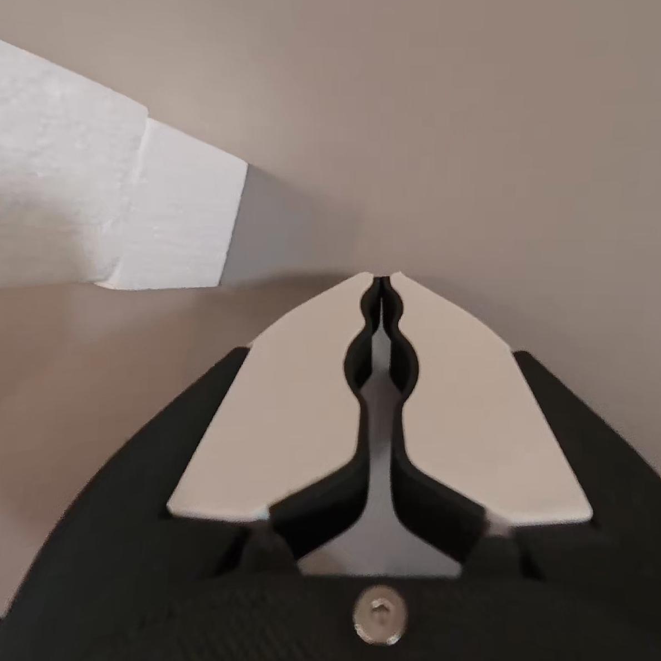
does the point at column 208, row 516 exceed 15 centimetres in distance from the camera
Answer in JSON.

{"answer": false}

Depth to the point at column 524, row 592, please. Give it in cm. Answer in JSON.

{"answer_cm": 5.2}

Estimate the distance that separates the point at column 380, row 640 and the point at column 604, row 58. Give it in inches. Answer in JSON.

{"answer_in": 6.1}

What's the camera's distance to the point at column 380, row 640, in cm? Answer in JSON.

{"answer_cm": 5.3}

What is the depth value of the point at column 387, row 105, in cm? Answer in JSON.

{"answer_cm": 14.7}

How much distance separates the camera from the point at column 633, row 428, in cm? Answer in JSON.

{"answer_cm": 13.1}

